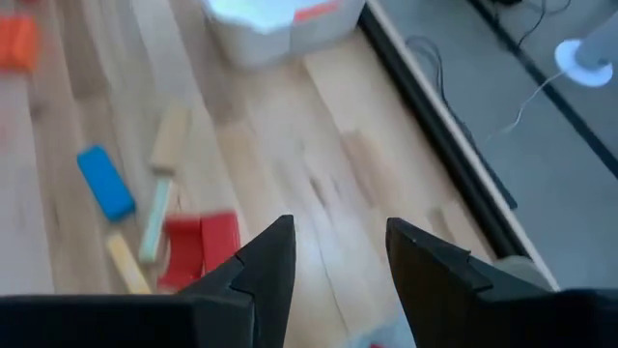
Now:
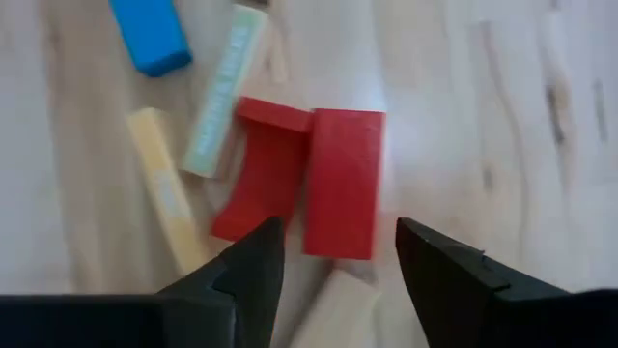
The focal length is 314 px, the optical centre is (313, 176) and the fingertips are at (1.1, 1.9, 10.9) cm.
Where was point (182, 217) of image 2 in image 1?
[141, 283]
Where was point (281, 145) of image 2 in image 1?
[189, 238]
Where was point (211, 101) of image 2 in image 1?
[150, 223]
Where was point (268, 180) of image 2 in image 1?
[185, 255]
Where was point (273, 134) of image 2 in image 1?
[184, 233]
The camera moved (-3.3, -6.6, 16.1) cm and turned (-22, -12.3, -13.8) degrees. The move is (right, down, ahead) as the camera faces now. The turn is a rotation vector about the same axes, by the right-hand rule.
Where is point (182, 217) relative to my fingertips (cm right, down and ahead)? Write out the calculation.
Same point in image 1: (141, 283)
Lens distortion: small
Without the rotation = (141, 283) rotated by (22, 12.3, 13.8) degrees = (220, 125)
Disparity in y = 125 - 217 = -92 px
Pixels from centre = 125 - 176 = -51 px
Depth = (focal length × move down - pixels from centre × move ahead) / disparity = (314 × (-6.6) - (-51) × 16.1) / (-92) = (-2072.4 - (-821.1)) / (-92) = -1251.3 / (-92) = 13.6 cm
Right of the camera = (x - centre x) × depth / focal length = (182 - 313) × 13.6 / 314 = -5.7 cm
Down from the camera = (y - centre y) × depth / focal length = (217 - 176) × 13.6 / 314 = 1.8 cm
From the fingertips = (right, down, depth) - fingertips = (-5.7, 1.8, 13.6) - (1.1, 1.9, 10.9) = (-6.8, -0.1, 2.7) cm
Is that point where the fingertips would close? no
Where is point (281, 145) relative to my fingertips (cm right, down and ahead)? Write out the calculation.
Same point in image 1: (189, 238)
Lens distortion: small
Without the rotation = (189, 238) rotated by (22, 12.3, 13.8) degrees = (265, 94)
Disparity in y = 94 - 145 = -51 px
Pixels from centre = 94 - 176 = -82 px
Depth = (focal length × move down - pixels from centre × move ahead) / disparity = (314 × (-6.6) - (-82) × 16.1) / (-51) = (-2072.4 - (-1320.2)) / (-51) = -752.2 / (-51) = 14.7 cm
Right of the camera = (x - centre x) × depth / focal length = (281 - 313) × 14.7 / 314 = -1.5 cm
Down from the camera = (y - centre y) × depth / focal length = (145 - 176) × 14.7 / 314 = -1.5 cm
From the fingertips = (right, down, depth) - fingertips = (-1.5, -1.5, 14.7) - (1.1, 1.9, 10.9) = (-2.6, -3.4, 3.8) cm
Is that point where the fingertips would close? no
